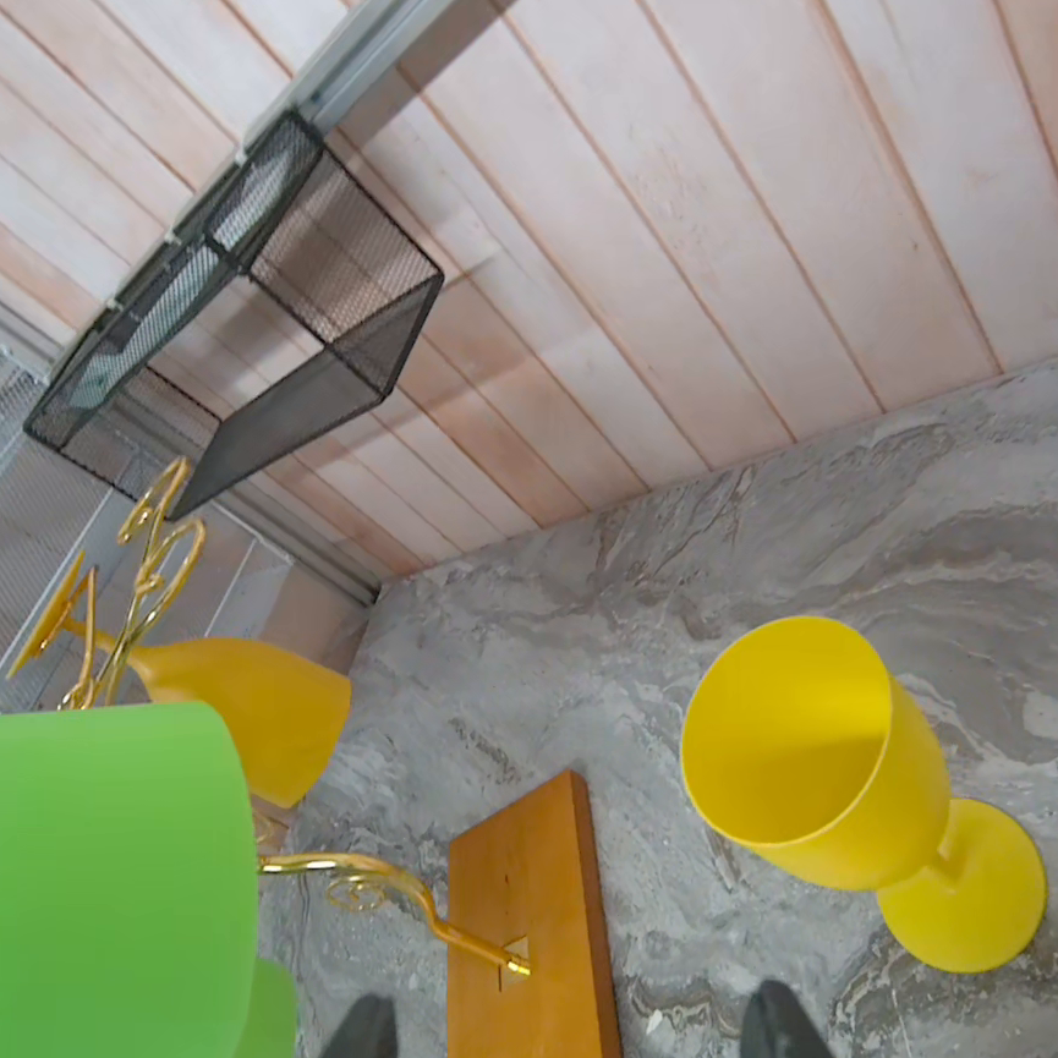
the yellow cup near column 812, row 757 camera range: 0.349m
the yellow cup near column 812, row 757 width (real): 0.067m
